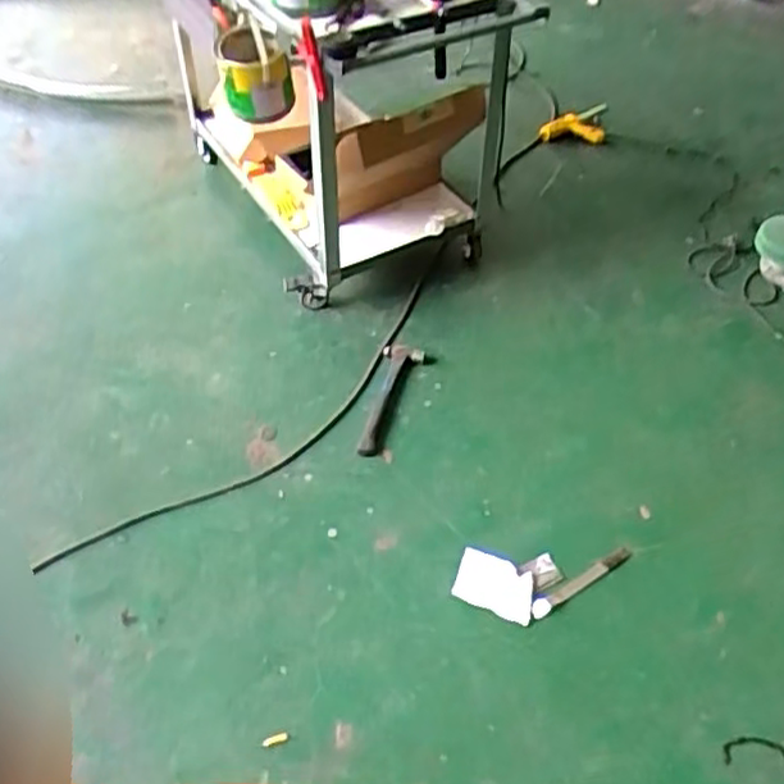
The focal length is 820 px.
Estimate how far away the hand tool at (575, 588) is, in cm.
155.0
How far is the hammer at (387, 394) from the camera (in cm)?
188.1
